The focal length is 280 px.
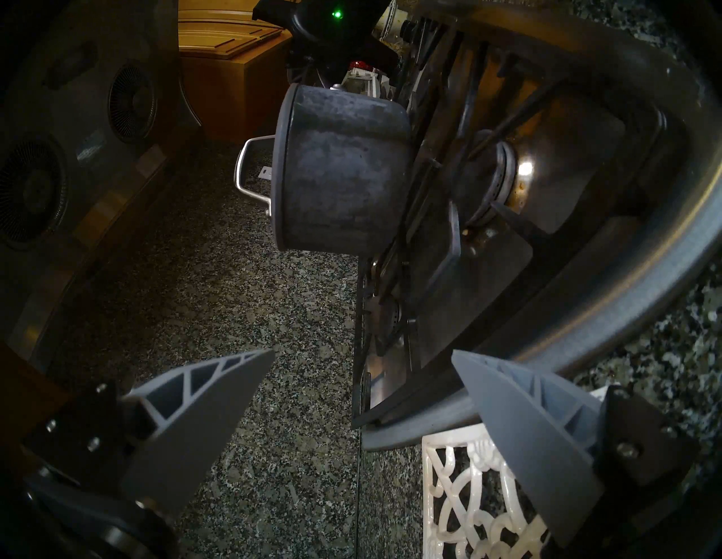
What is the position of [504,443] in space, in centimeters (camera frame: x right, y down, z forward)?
(4.3, 4.9, 7.5)

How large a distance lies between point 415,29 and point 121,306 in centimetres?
82.9

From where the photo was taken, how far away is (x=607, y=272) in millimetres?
105

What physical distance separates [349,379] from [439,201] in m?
0.385

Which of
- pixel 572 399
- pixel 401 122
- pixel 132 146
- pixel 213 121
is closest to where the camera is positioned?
pixel 572 399

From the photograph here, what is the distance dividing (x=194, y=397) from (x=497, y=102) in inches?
9.91

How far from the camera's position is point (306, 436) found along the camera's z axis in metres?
0.446

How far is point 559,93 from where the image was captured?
115 millimetres

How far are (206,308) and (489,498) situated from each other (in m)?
0.565

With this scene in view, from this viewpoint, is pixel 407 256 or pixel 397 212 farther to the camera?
pixel 407 256

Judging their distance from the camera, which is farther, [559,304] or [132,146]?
[132,146]

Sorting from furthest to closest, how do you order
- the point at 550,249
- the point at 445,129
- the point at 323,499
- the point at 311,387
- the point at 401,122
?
1. the point at 311,387
2. the point at 323,499
3. the point at 445,129
4. the point at 401,122
5. the point at 550,249

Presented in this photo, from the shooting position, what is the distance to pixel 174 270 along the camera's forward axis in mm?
571

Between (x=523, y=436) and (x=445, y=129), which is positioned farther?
(x=445, y=129)

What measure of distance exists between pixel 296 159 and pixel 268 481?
1.507 ft

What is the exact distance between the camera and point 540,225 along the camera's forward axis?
0.573 ft

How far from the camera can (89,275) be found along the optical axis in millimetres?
480

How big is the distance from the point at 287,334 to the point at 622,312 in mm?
530

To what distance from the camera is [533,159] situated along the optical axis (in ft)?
0.610

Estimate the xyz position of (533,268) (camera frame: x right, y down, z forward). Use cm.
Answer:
(7.9, -0.5, 11.9)

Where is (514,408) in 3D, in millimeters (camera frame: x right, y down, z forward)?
(44, 36, 72)

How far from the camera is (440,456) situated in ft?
0.624

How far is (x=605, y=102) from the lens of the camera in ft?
0.277
